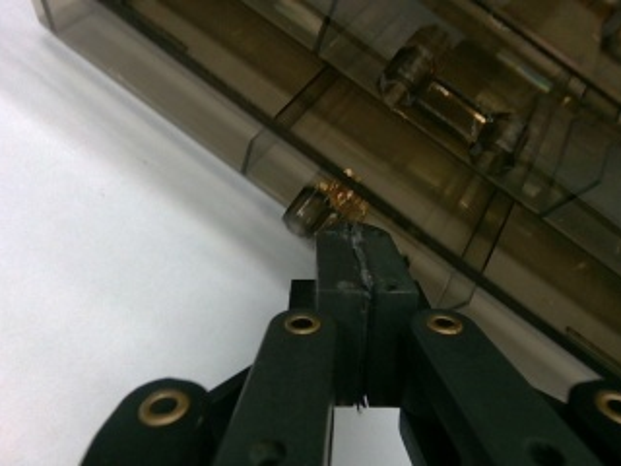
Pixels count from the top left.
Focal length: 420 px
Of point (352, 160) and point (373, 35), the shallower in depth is point (373, 35).
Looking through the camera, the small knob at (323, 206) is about 123 millimeters away.
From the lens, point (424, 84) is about 92 millimeters away.
